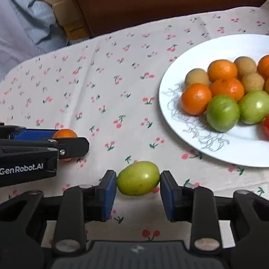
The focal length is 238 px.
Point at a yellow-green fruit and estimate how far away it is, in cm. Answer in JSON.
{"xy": [138, 178], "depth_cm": 14.4}
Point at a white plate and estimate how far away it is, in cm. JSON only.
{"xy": [251, 151], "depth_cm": 17.5}
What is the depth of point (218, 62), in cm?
22.9
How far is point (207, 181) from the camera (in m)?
0.181
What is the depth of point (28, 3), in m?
0.548
